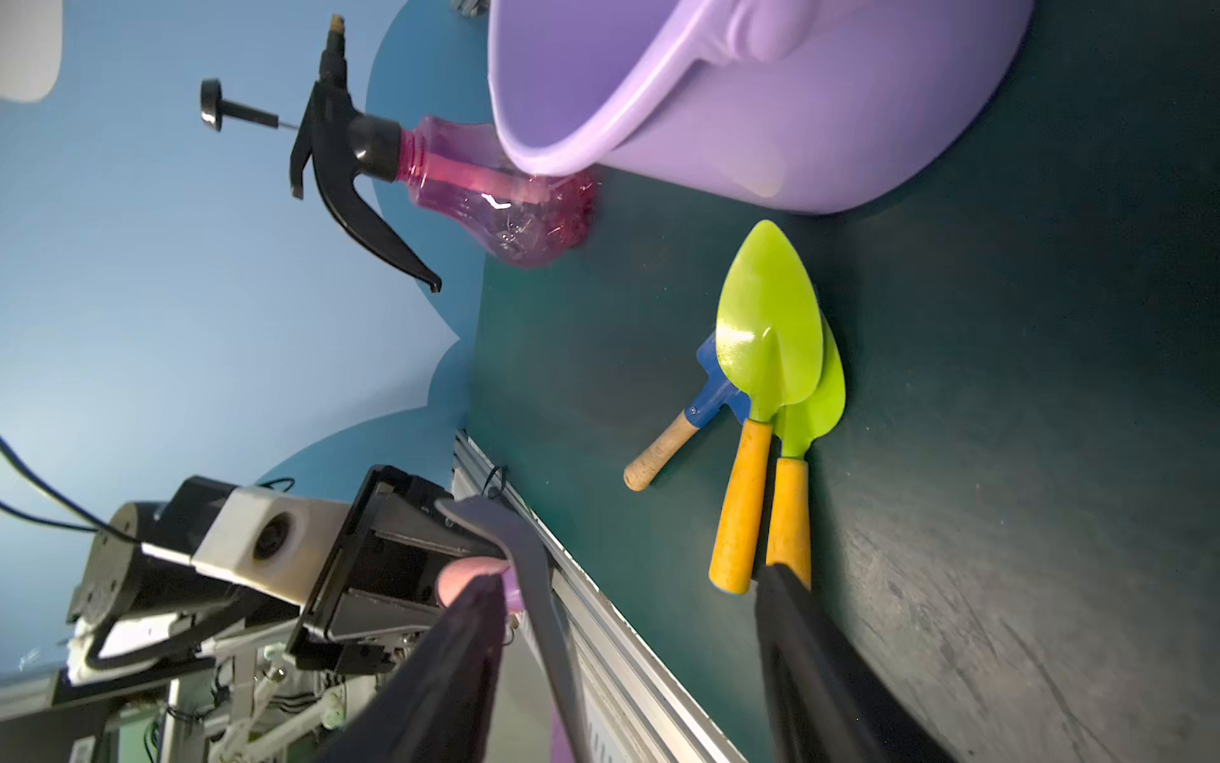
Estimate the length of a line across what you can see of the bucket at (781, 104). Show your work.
Physical size ≈ 22.6 cm
Edge pixels: (493, 106), (982, 106)
Apparent size = 982 − 493 = 489 px
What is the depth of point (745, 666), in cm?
27.8
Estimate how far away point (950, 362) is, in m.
0.20
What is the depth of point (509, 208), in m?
0.41
